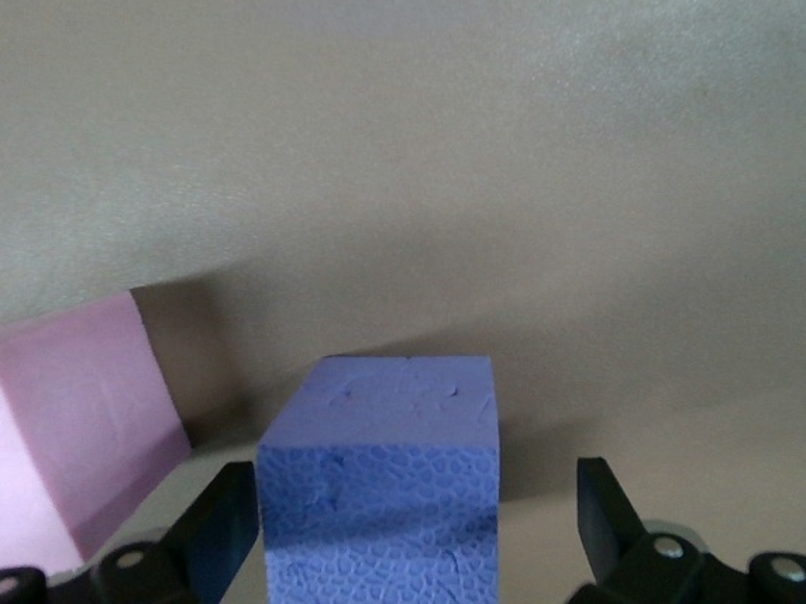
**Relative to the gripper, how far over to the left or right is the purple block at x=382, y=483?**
Left 0.6 cm.

